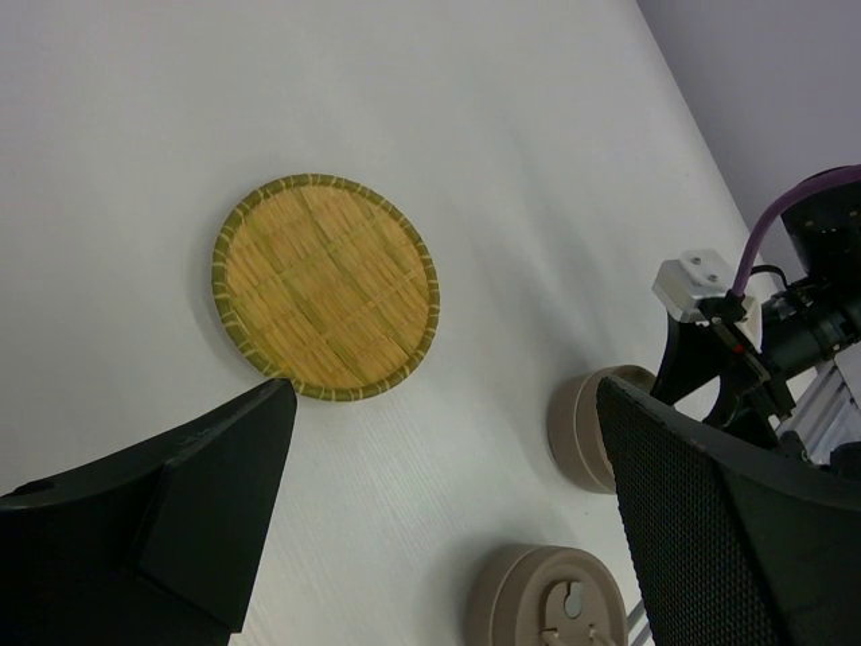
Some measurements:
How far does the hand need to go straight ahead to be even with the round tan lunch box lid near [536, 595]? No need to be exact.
1 cm.
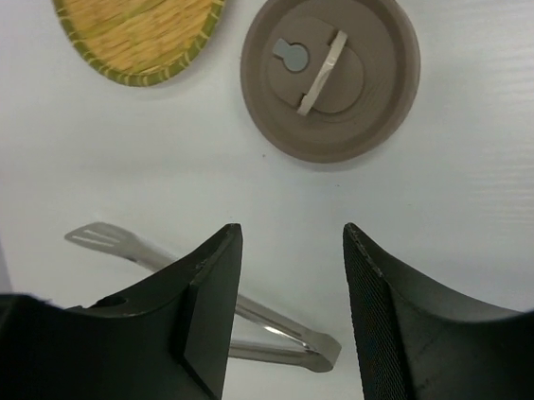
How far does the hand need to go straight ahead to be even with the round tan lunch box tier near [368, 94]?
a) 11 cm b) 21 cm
a)
